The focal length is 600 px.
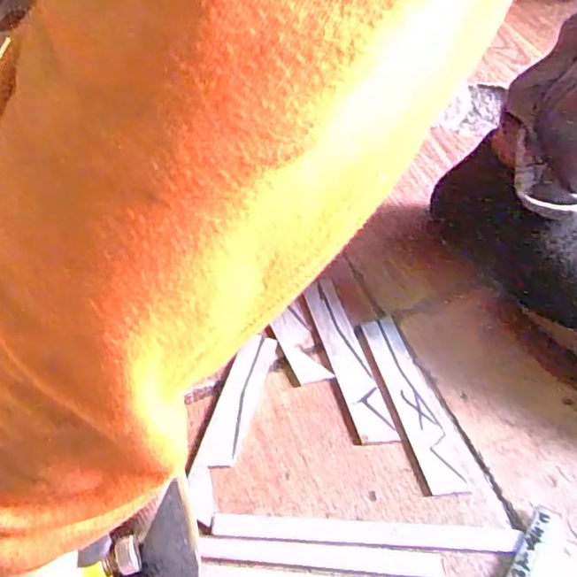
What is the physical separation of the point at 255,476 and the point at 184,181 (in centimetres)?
31.1

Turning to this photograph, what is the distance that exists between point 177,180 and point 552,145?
0.303m

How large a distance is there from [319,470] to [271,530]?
4.7 cm

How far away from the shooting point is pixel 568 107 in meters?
0.334

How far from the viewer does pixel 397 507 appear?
367 millimetres

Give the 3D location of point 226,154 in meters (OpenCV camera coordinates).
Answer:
(-0.010, -0.022, 0.100)

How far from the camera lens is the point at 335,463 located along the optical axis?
38.4 cm

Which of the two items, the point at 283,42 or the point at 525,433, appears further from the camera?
the point at 525,433

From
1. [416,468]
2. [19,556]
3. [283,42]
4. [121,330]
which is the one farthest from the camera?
[416,468]

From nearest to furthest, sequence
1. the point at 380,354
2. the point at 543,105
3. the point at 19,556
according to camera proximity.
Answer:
the point at 19,556 < the point at 543,105 < the point at 380,354

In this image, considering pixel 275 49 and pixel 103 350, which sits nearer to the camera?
pixel 275 49

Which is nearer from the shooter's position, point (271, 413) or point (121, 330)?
point (121, 330)

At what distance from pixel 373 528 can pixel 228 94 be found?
12.85 inches

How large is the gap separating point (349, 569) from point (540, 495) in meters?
0.126

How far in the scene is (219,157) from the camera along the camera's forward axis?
0.328 feet

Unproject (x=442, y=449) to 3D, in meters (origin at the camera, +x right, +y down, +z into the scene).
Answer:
(0.099, 0.103, 0.383)

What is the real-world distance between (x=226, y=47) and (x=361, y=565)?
334 millimetres

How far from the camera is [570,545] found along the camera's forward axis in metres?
0.346

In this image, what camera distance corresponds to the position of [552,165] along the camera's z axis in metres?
0.343

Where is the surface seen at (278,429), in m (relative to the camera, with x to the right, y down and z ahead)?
(-0.007, 0.094, 0.397)

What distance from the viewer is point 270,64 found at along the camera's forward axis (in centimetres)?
9.1

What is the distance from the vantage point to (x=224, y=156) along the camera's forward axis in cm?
10.0

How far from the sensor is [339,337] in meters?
0.430
